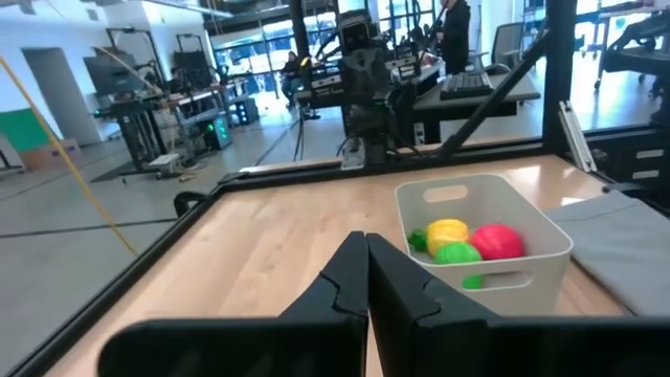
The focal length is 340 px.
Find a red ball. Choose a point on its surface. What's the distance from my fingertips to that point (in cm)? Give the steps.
Where the fingertips would meet: at (369, 251), depth ≈ 11.0 cm
Red ball: at (496, 241), depth ≈ 36.8 cm
Ahead = object depth − fingertip depth = 36.8 − 11.0 = 25.8 cm
Right of the fingertips ≈ 16.3 cm
Down from the fingertips ≈ 3.5 cm
Straight-line distance = √(ahead² + right² + down²) = √(25.8² + 16.3² + 3.5²) = 30.7 cm
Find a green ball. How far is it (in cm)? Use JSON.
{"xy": [459, 251], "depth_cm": 36.2}
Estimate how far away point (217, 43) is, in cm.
461.5
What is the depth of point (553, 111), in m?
0.66
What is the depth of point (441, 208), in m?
0.47
